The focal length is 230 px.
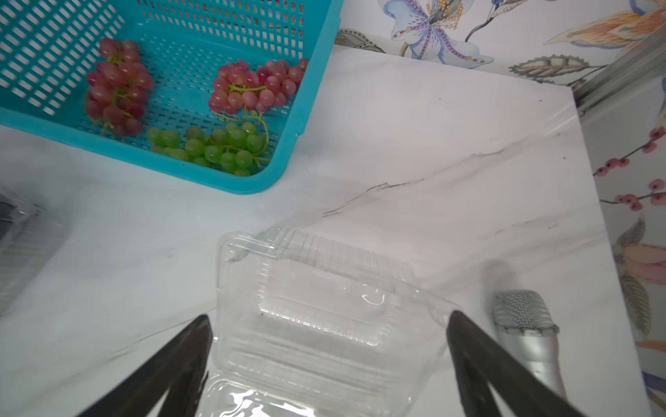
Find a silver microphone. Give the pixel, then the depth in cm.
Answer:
[526, 332], 22.4 cm

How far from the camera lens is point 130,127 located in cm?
28.9

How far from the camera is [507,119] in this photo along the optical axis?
1.174 ft

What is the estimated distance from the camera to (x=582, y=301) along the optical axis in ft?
0.893

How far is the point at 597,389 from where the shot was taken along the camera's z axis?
0.798 feet

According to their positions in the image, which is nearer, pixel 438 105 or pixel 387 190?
pixel 387 190

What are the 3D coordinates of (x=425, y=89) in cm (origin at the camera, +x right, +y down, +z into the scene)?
(15.6, -16.2, 36.4)

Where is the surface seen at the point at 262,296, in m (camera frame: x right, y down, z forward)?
(-0.068, 0.096, 0.251)

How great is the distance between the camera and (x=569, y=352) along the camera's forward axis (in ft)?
0.830

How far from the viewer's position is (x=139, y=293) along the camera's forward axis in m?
0.244

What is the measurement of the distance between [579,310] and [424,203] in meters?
0.204

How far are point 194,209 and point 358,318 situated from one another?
8.72 inches

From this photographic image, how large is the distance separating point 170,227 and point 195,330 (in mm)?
227

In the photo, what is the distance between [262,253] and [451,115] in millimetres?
326

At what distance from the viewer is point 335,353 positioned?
23.9 cm

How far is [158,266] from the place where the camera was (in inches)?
10.02

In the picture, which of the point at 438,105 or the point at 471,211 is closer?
the point at 471,211

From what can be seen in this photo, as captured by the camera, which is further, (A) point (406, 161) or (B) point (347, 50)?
(B) point (347, 50)
